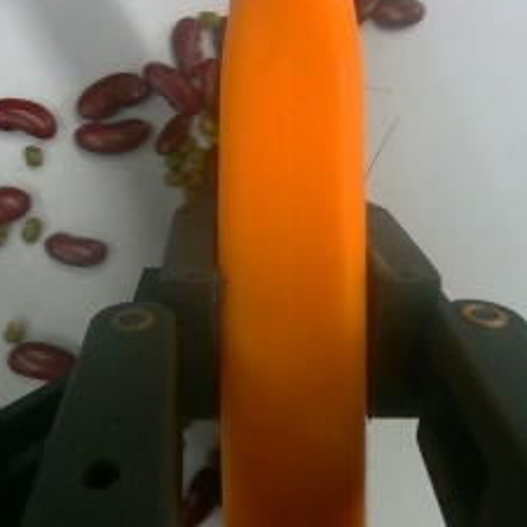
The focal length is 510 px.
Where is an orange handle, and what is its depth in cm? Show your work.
Pixel: (291, 209)
Edge pixels: (218, 245), (364, 245)
Span in the image = 364 - 218 = 146 px
True span ≈ 1.8 cm
Distance from the camera = focal length · true span / span in the image = 510 · 1.8 / 146 = 6.3 cm
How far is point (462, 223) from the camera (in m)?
0.157
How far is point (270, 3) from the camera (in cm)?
6.2
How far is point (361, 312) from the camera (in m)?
0.064
